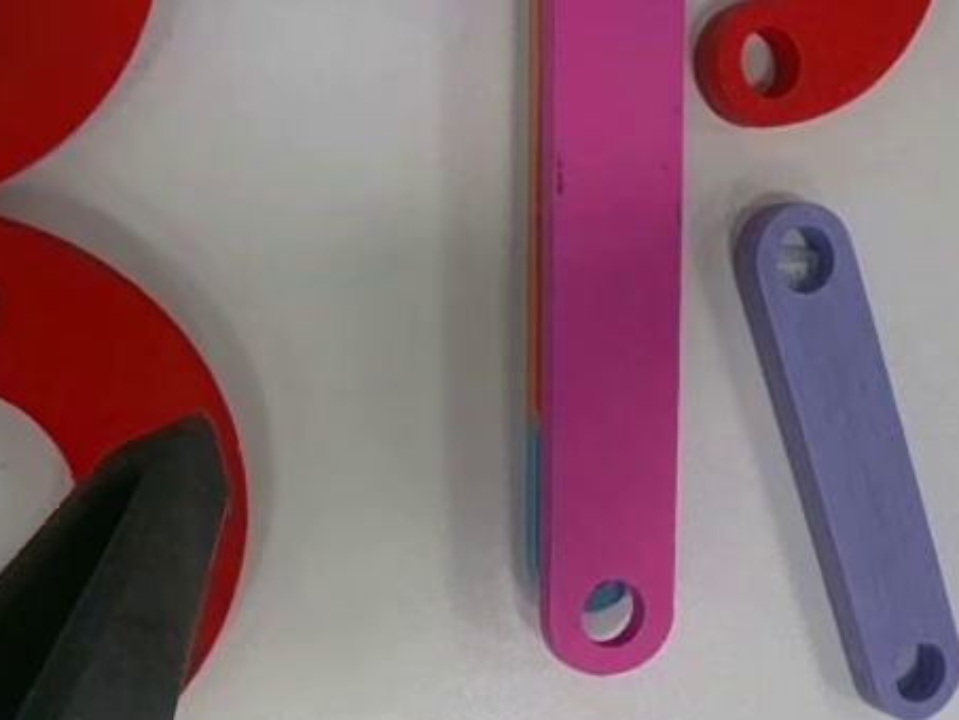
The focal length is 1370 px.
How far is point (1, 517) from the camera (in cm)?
16.8
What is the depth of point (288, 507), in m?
0.183
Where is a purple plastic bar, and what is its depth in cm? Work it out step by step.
Location: (805, 310)
Edge pixels: (780, 207), (922, 719)
Apparent span = √((922 − 780)² + (719 − 207)²) = 531 px
Physical span ≈ 8.6 cm
Distance from the camera = focal length × physical span ÷ apparent span = 1370 × 8.6 ÷ 531 = 22.2 cm
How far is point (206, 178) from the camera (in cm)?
17.3
